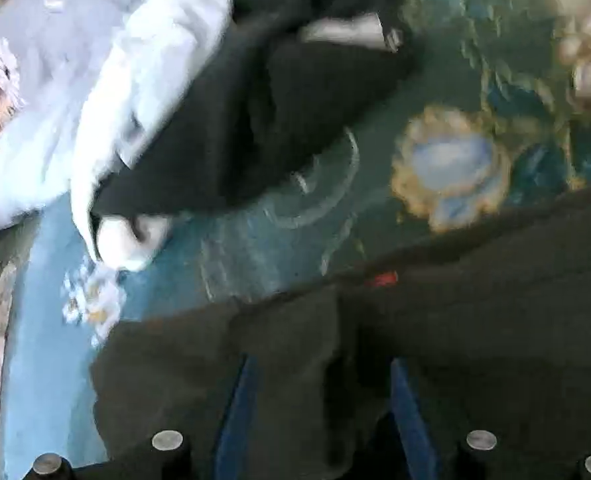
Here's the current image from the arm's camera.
distance camera the spot at x=27, y=268
I need it in cm. Format: JSON

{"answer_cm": 60.1}

distance camera the spot at x=64, y=164
I need it in cm. Format: JSON

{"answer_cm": 56.6}

distance camera the spot at x=417, y=142
I need it in cm. Format: JSON

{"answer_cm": 23.2}

distance camera the spot at x=154, y=281
I need it in cm. Format: JSON

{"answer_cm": 34.3}

distance camera the spot at x=25, y=194
I need it in cm. Format: JSON

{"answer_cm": 61.3}

